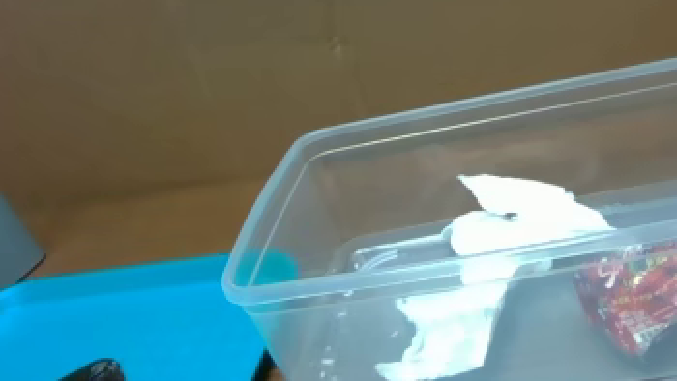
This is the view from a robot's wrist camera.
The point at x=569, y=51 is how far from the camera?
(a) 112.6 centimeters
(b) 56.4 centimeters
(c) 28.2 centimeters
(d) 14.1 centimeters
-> (b)
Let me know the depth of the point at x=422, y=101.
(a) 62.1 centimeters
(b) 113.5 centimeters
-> (a)
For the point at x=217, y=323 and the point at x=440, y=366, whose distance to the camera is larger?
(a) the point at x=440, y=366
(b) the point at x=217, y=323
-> (b)
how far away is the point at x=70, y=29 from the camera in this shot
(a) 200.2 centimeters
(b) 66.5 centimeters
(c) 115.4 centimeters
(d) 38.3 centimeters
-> (b)
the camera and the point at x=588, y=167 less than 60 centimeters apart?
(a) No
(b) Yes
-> (b)
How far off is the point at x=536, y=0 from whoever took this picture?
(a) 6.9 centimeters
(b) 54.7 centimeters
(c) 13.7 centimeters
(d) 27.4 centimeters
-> (b)
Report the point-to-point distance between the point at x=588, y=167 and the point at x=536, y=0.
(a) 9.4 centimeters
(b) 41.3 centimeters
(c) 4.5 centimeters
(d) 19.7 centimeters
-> (d)
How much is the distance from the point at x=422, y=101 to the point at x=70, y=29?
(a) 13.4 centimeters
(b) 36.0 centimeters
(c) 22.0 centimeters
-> (b)
